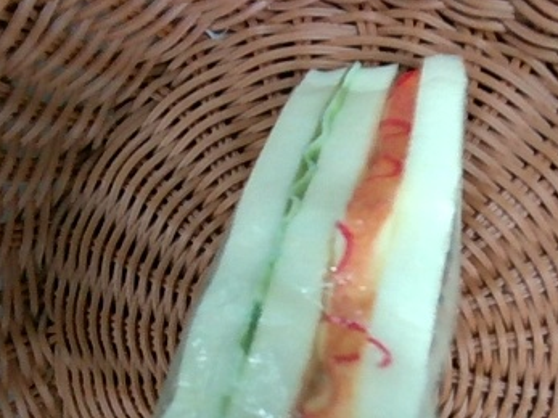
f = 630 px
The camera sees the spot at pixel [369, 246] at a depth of 13.6 centimetres.
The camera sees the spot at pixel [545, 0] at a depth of 16.6 centimetres.
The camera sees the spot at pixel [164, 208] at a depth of 21.3 centimetres.
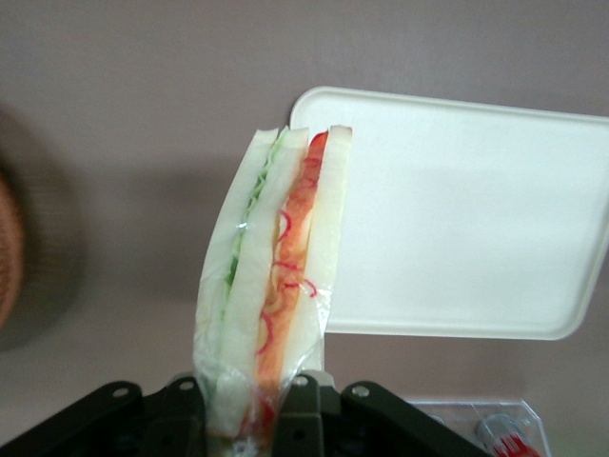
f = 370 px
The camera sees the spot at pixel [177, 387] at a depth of 11.4 centimetres.
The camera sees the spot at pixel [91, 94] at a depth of 35.0 centimetres.
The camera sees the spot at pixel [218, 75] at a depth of 35.4 centimetres.
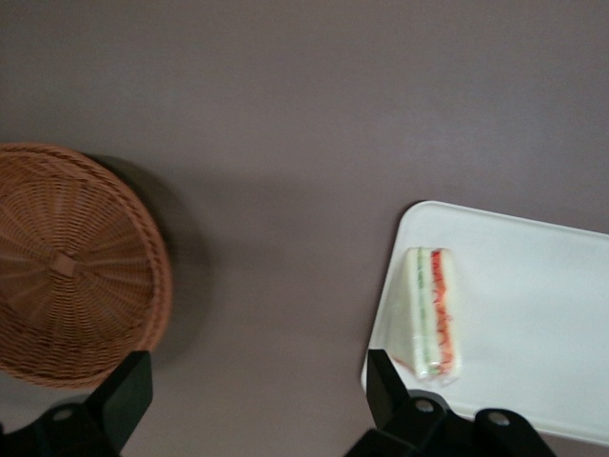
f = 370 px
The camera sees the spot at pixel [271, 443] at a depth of 50.9 centimetres.
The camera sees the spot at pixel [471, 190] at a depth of 42.0 centimetres.
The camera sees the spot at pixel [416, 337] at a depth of 37.7 centimetres.
